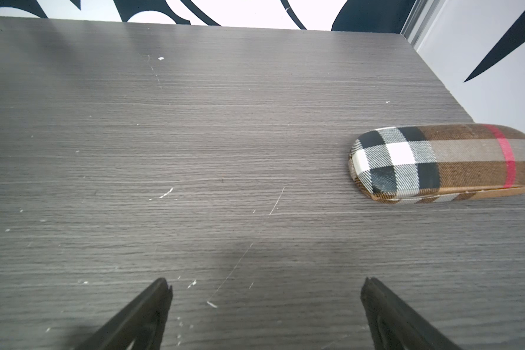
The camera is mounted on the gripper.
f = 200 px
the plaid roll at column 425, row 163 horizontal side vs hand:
right
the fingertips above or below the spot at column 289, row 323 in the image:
above
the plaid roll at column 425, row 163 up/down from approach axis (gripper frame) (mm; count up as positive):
28
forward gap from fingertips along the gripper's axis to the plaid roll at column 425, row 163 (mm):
74
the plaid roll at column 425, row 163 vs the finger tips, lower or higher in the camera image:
higher
